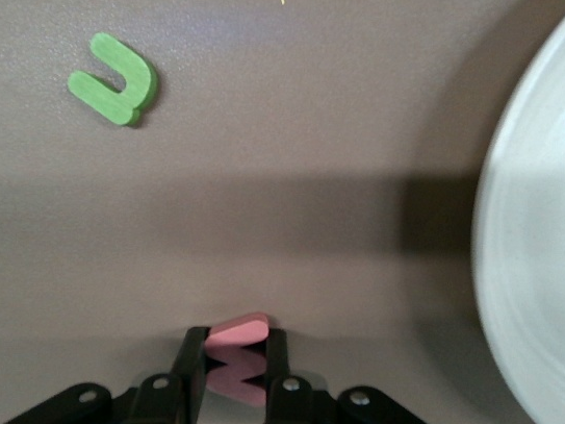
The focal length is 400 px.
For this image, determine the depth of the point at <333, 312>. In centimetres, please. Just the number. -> 15.4
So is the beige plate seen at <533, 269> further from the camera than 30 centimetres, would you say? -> No
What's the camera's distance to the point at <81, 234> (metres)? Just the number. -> 0.146
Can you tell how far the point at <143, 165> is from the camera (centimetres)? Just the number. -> 14.2
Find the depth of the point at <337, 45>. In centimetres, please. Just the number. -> 13.7
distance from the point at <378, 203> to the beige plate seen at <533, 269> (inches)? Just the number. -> 2.4
